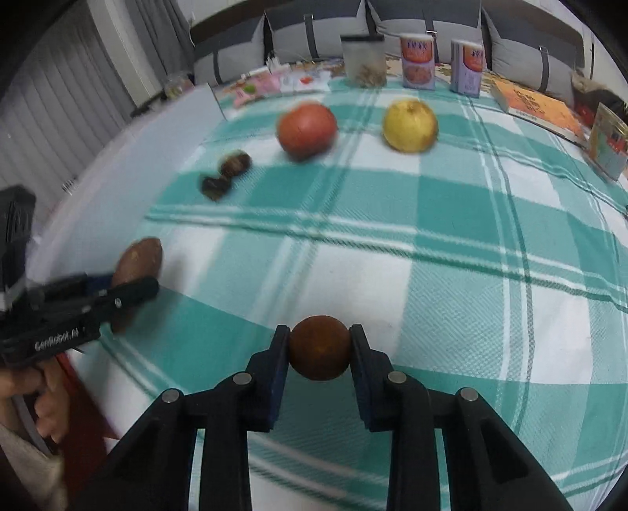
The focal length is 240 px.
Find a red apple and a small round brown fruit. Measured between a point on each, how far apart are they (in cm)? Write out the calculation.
Red apple: at (308, 129), depth: about 20.9 cm
Small round brown fruit: at (319, 348), depth: about 9.9 cm
Gap across the image: about 17.2 cm
Depth gap = 20.9 - 9.9 = 11.0 cm
Distance = sqrt(gap across the image^2 + depth gap^2) = sqrt(17.2^2 + 11.0^2) = 20.4 cm
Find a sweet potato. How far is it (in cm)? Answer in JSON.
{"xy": [137, 262], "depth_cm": 14.6}
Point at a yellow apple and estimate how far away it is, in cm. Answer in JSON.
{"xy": [409, 125], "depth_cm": 19.8}
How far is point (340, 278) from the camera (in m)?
0.170
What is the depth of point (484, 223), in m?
0.166
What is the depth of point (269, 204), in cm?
22.6
